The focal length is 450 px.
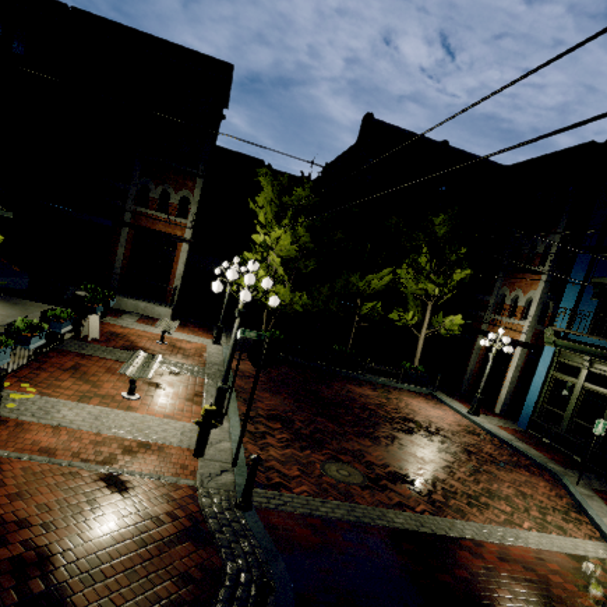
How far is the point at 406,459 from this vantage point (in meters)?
11.1

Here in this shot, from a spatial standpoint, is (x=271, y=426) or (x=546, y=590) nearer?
(x=546, y=590)

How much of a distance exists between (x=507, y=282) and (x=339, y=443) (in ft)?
49.5

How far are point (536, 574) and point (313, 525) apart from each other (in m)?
3.92

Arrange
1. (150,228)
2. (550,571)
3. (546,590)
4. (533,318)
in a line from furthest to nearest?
(150,228) → (533,318) → (550,571) → (546,590)

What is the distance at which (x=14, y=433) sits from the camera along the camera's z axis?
7.08 meters

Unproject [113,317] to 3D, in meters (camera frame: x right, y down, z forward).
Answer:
(-7.94, 0.63, 18.50)

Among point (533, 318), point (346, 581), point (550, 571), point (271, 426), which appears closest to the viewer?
point (346, 581)

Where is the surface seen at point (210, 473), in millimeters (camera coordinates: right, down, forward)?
(-1614, 2939, 7405)

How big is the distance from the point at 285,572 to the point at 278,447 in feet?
13.9

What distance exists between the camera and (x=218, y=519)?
20.2 feet

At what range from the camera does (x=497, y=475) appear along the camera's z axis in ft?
38.8

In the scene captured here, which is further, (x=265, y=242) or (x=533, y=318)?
(x=533, y=318)

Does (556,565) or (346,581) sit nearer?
(346,581)

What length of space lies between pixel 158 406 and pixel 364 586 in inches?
239

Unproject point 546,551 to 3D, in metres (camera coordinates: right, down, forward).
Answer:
(4.57, 4.69, 8.11)

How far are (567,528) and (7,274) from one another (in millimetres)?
13398

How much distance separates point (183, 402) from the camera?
34.8 ft

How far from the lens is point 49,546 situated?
4773mm

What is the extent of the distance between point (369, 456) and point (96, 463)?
20.7ft

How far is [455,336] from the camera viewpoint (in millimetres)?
25617

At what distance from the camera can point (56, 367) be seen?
421 inches

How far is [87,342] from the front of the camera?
537 inches
